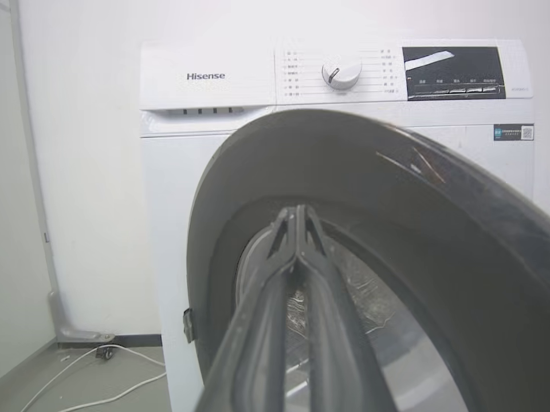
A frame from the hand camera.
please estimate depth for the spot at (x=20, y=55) 38.4 in.
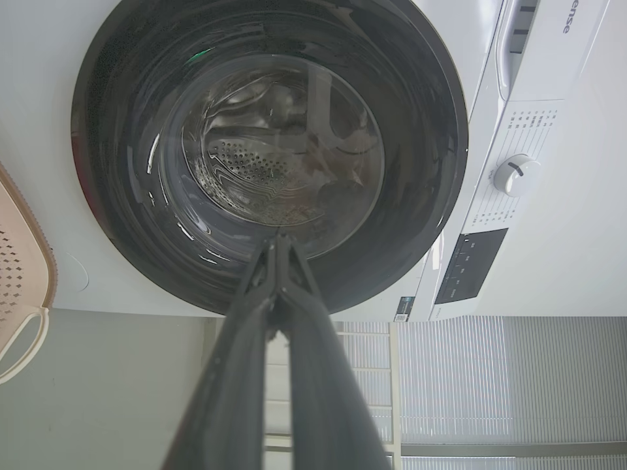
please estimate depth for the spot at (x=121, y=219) 17.0 in.
